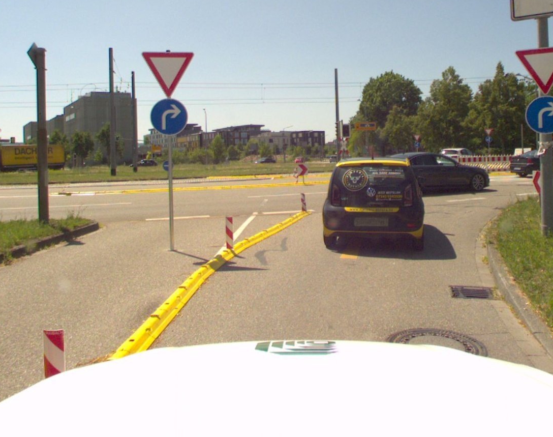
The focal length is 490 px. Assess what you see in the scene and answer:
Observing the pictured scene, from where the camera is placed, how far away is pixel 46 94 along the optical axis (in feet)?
34.4

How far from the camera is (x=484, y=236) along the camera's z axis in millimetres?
8153

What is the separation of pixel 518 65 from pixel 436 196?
8.72 m

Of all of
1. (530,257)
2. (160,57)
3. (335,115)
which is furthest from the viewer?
(335,115)

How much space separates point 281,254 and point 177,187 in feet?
49.8

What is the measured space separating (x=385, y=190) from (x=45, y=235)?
6.00 m

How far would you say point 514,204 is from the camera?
11.7 metres

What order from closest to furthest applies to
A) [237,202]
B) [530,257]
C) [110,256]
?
[530,257] < [110,256] < [237,202]

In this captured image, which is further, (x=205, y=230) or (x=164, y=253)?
(x=205, y=230)

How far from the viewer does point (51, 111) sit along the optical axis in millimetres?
10587

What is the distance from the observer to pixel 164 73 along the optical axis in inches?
323

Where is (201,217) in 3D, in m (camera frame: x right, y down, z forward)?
(-1.85, -0.05, 12.31)

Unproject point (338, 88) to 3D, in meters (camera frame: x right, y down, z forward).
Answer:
(5.55, -11.52, 43.01)

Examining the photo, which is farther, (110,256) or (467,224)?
(467,224)

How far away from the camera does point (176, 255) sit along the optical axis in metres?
7.86

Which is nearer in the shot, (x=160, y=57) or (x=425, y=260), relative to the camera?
(x=425, y=260)

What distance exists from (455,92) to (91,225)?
2527 inches

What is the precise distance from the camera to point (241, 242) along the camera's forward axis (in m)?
8.30

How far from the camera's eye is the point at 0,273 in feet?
22.3

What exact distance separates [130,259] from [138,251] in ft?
2.26

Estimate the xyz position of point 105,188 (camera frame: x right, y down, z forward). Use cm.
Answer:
(-798, -147, 2328)

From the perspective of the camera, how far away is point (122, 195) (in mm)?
19010

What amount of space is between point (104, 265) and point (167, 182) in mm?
18385
